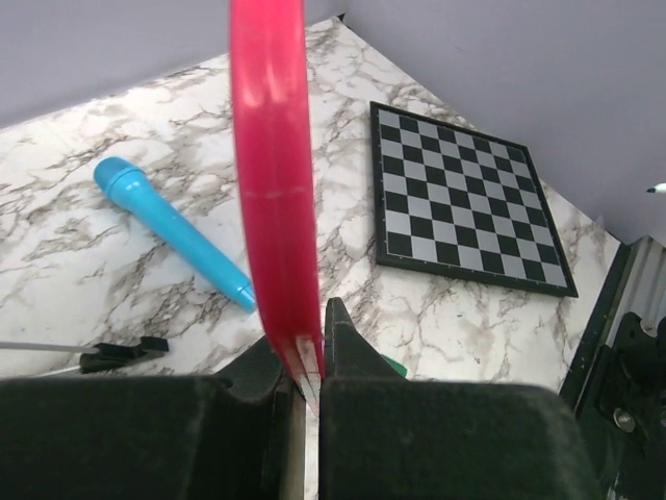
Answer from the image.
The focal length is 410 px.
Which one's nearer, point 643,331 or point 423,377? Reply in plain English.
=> In the depth comparison of point 643,331 and point 423,377, the closer one is point 423,377.
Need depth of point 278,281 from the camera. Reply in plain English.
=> Point 278,281 has a depth from the camera of 62 millimetres.
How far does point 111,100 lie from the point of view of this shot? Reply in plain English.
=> Point 111,100 appears at a camera distance of 547 millimetres.
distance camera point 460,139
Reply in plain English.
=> Point 460,139 lies at roughly 706 millimetres from the camera.
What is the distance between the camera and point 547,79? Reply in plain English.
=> The scene depth at point 547,79 is 702 millimetres.
